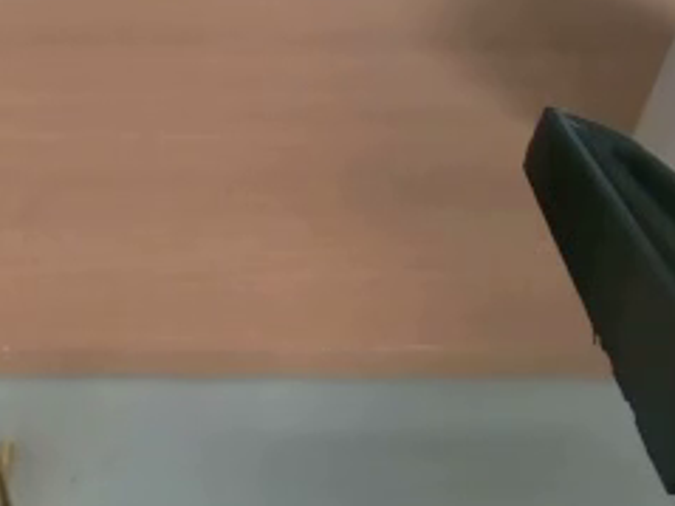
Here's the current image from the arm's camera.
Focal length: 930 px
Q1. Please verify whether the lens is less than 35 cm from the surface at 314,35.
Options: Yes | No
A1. No

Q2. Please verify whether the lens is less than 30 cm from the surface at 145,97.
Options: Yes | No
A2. No

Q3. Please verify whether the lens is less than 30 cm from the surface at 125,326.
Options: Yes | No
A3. No

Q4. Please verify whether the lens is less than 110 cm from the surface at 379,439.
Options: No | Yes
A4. Yes

